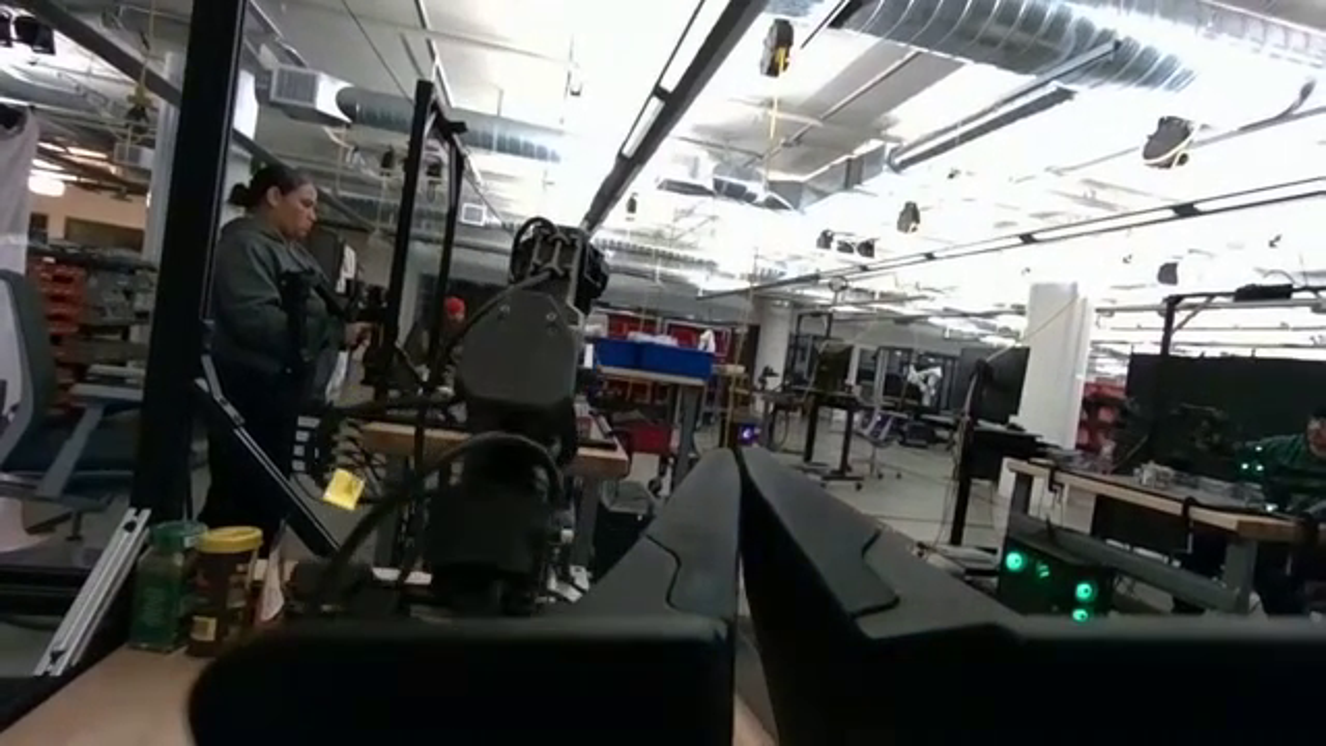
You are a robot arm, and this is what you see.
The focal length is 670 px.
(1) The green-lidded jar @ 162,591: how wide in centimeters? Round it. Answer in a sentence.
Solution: The true width of the green-lidded jar @ 162,591 is 5 cm.
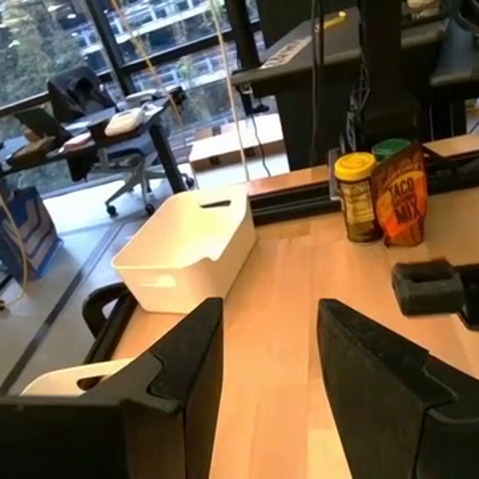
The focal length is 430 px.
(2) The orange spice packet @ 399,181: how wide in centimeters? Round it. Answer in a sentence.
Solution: The true width of the orange spice packet @ 399,181 is 6 cm.
